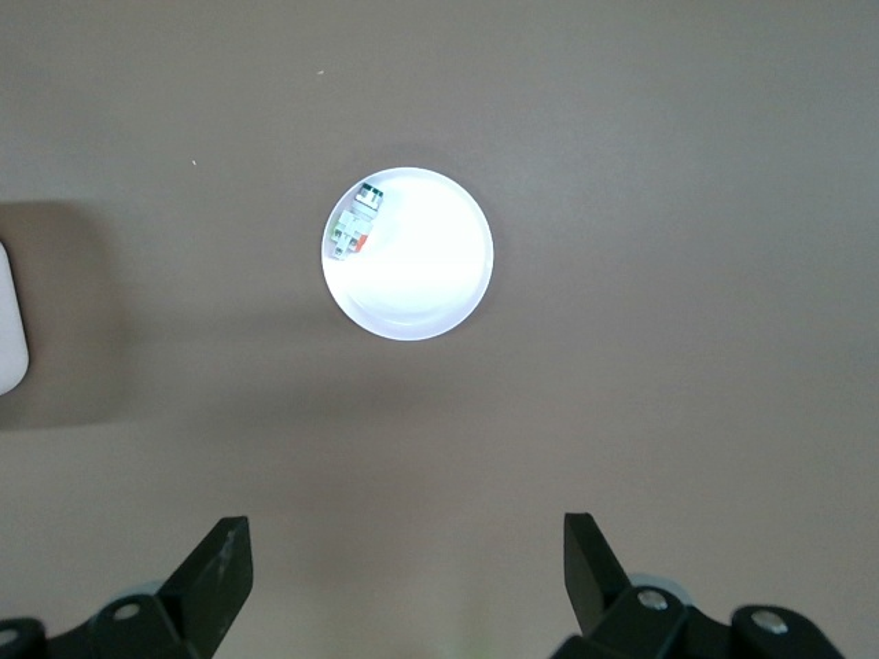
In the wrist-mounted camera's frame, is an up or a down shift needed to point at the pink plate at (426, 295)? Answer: up
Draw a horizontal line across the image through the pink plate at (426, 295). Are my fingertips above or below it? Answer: below
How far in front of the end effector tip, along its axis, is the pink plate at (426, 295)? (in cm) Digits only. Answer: 43.7
